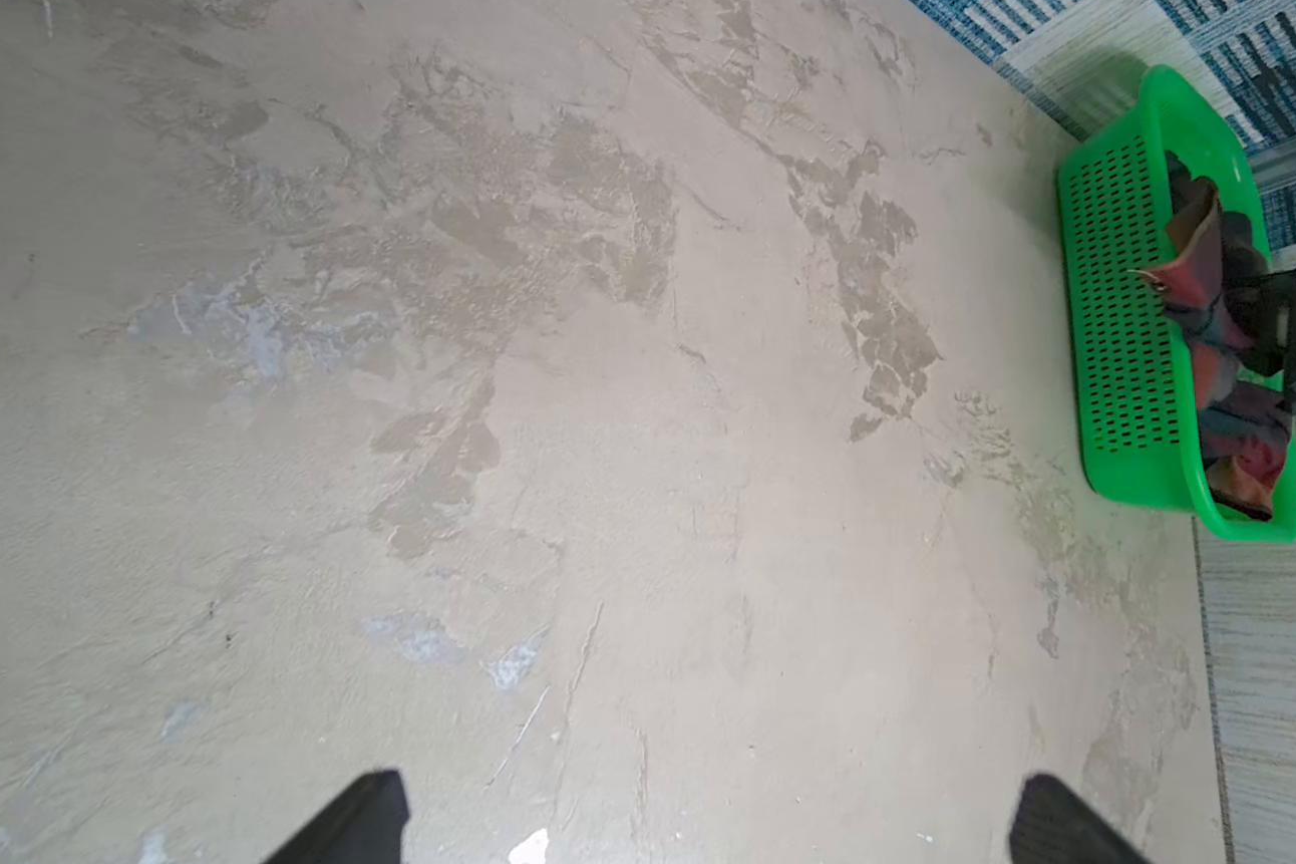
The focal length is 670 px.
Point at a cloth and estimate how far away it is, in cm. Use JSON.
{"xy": [1244, 418], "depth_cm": 56.4}
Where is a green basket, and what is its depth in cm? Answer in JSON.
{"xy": [1130, 352], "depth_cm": 55.2}
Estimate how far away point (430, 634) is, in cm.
25.9
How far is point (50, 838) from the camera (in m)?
0.192
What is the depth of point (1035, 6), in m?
0.573
